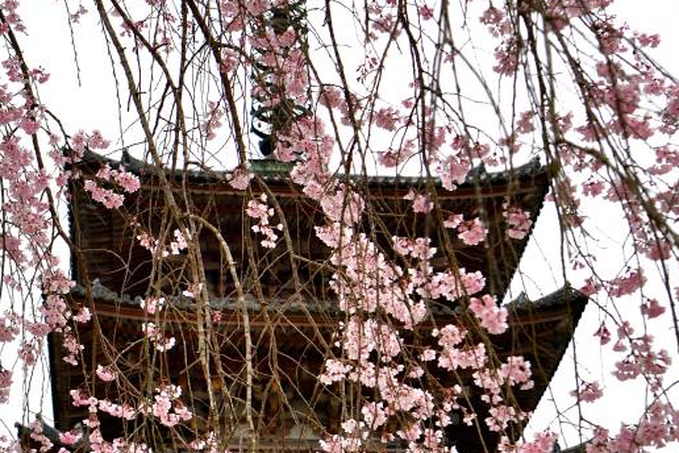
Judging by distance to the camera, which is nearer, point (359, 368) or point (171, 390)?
point (359, 368)

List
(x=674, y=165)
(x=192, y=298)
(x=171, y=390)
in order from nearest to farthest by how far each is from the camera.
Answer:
1. (x=192, y=298)
2. (x=171, y=390)
3. (x=674, y=165)

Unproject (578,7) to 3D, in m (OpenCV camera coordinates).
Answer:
(0.48, -0.45, 2.21)

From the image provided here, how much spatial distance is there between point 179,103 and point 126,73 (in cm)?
15

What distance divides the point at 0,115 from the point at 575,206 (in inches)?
73.6

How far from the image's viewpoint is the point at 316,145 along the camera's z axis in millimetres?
2921

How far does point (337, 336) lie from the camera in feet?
8.52

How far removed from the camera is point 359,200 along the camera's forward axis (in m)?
2.42

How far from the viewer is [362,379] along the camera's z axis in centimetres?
223

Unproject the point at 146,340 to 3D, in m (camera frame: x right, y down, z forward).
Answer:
(-0.43, 0.25, 2.28)

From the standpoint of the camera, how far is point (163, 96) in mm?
2538

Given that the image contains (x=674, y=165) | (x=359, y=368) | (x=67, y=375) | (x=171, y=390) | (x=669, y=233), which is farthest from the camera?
(x=67, y=375)

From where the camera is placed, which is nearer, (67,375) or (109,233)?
(67,375)

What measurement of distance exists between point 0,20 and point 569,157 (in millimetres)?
1620

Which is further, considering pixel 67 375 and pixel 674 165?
pixel 67 375

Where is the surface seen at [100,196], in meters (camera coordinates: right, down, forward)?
(-0.89, -0.11, 3.84)

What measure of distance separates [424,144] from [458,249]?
6.56 metres

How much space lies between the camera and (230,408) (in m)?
2.08

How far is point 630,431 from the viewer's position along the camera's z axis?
92.0 inches

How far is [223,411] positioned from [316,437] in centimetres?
491

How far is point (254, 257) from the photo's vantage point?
2330 mm

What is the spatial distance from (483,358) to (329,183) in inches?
26.2

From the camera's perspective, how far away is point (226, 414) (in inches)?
88.5
